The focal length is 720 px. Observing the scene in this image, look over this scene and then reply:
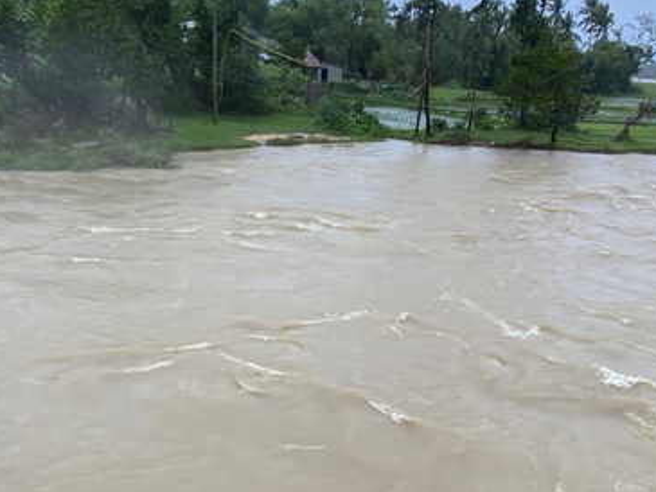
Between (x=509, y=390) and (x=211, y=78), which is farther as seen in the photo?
(x=211, y=78)

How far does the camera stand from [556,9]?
4476 centimetres

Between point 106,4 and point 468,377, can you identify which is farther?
point 106,4

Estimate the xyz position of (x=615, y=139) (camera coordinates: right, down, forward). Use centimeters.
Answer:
(1348, -487, 3549)

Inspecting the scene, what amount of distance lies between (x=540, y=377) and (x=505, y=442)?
1.74 metres

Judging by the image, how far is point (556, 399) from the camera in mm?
8100

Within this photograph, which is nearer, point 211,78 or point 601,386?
point 601,386

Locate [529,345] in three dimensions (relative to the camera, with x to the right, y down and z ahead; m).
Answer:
(2.66, 1.34, 9.56)

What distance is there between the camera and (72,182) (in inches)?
766

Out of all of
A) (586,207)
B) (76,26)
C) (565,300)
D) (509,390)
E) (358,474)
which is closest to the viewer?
(358,474)

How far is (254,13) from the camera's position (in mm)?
63794

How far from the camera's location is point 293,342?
9.20m

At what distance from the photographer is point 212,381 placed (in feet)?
26.2

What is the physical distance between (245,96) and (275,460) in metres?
32.9

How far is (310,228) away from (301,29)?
4833 centimetres

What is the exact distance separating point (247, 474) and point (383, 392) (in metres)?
2.24

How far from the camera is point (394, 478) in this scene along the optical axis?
249 inches

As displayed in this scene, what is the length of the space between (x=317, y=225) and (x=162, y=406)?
879cm

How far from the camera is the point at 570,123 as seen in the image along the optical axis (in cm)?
3689

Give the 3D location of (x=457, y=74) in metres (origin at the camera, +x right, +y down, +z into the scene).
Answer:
(9.50, -12.42, 56.03)

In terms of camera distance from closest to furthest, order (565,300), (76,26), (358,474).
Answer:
1. (358,474)
2. (565,300)
3. (76,26)

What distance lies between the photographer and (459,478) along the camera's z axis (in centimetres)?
640

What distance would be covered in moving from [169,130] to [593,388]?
24.3 m
